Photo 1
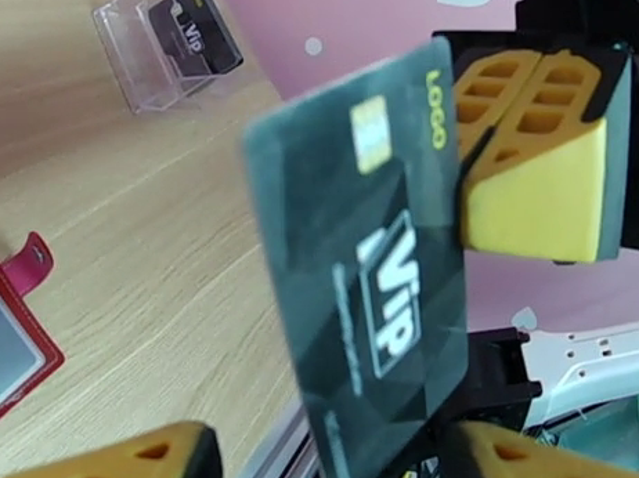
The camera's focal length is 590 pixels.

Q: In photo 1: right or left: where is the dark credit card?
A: Left.
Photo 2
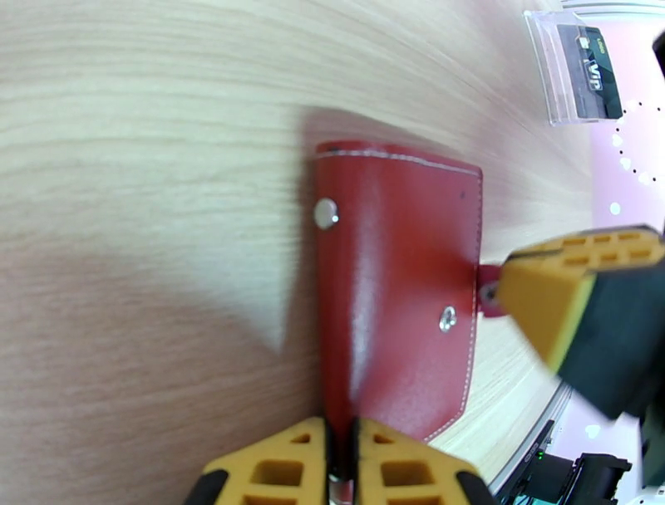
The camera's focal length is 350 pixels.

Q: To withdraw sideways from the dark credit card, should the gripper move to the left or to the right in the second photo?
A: Left.
